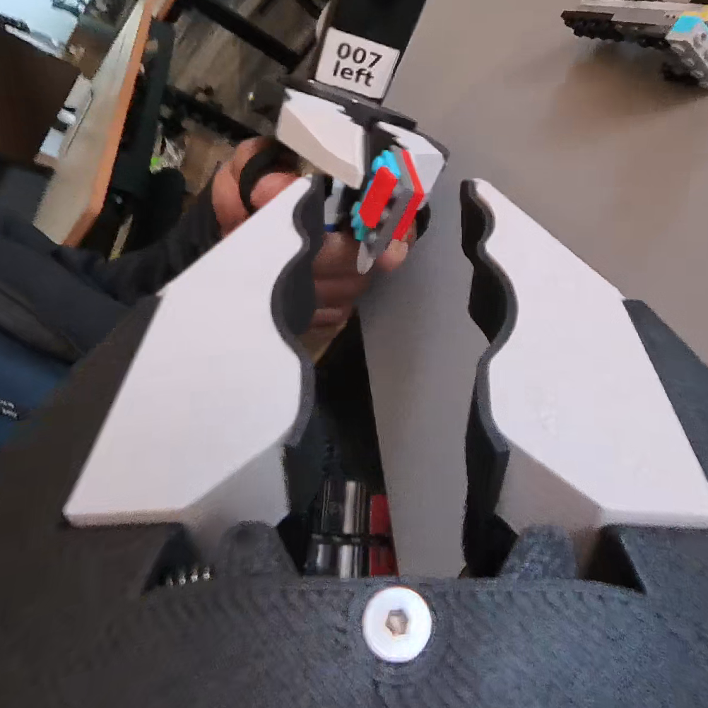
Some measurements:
What distance separates the surface at (150,583) from the camera?
A) 9.6 cm B) 6.5 cm
B)
Could you estimate how far the surface at (634,1) is from the camera?
A) 3.5 cm B) 11.2 cm C) 20.0 cm D) 6.3 cm
C)
So how far away from us is the surface at (229,371) in this picture?
A) 8.4 cm B) 58.2 cm C) 30.5 cm D) 16.0 cm
A)
